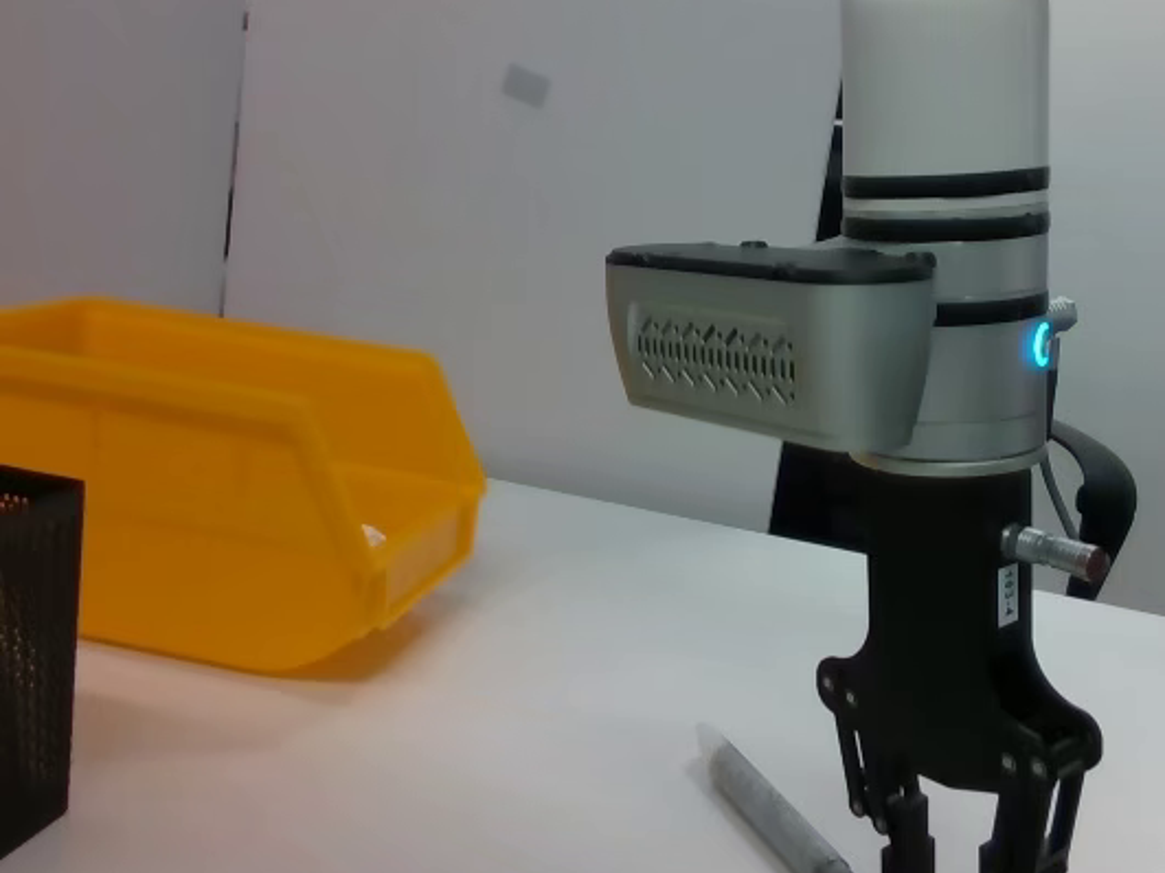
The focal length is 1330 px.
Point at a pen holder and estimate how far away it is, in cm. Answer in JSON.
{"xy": [40, 507], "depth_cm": 38.6}
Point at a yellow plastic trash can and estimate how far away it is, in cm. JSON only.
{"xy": [286, 479], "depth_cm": 51.7}
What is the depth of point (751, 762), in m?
0.53
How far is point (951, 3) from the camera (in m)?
0.35
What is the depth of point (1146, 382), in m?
2.59
